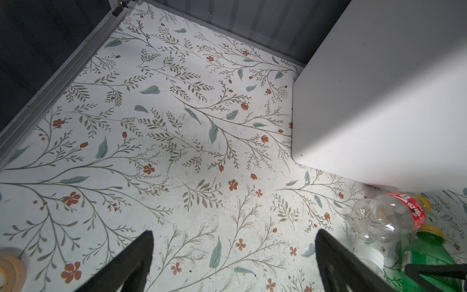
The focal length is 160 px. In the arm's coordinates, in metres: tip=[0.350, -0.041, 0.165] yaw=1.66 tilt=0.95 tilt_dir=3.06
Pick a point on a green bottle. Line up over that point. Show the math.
Green bottle: pixel (425, 251)
Where the gripper would land: (205, 237)
Offset right in the picture ≈ 0.344 m
Offset up in the picture ≈ -0.021 m
Picture right, in the arm's axes = (cos(yaw), sin(yaw)) = (cos(1.66), sin(1.66)) = (-0.089, 0.996)
Picture up, in the arm's axes = (-sin(yaw), cos(yaw)) = (-0.996, -0.089)
Move = offset right × picture right + offset up × picture up = 0.344 × (-0.089, 0.996) + (-0.021) × (-0.996, -0.089) = (-0.010, 0.344) m
New position = tip + move = (0.350, -0.041) + (-0.010, 0.344) = (0.340, 0.303) m
Length of the move = √((-0.010)² + 0.344²) = 0.344 m
Lined up to begin with (within 0.02 m)? 0.344 ≥ 0.02, so no
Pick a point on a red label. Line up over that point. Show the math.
Red label: pixel (404, 198)
Where the gripper would land: (205, 237)
Offset right in the picture ≈ 0.323 m
Offset up in the picture ≈ 0.052 m
Picture right, in the arm's axes = (cos(yaw), sin(yaw)) = (cos(1.66), sin(1.66)) = (-0.089, 0.996)
Picture up, in the arm's axes = (-sin(yaw), cos(yaw)) = (-0.996, -0.089)
Move = offset right × picture right + offset up × picture up = 0.323 × (-0.089, 0.996) + 0.052 × (-0.996, -0.089) = (-0.081, 0.317) m
New position = tip + move = (0.350, -0.041) + (-0.081, 0.317) = (0.269, 0.276) m
Length of the move = √((-0.081)² + 0.317²) = 0.327 m
Lined up to begin with (within 0.02 m)? 0.327 ≥ 0.02, so no
